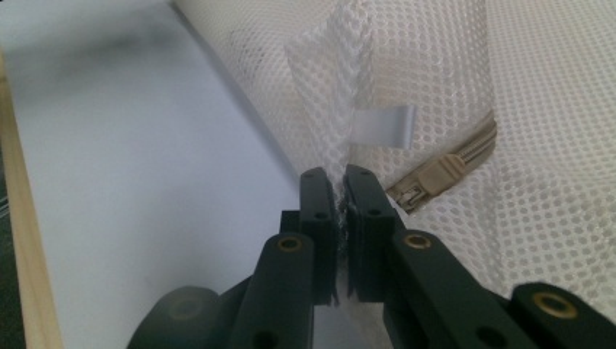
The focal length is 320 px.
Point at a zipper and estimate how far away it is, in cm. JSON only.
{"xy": [436, 178], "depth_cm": 12.7}
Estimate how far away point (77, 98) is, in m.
0.231
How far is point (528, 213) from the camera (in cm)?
13.2
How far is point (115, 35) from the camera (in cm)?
28.3
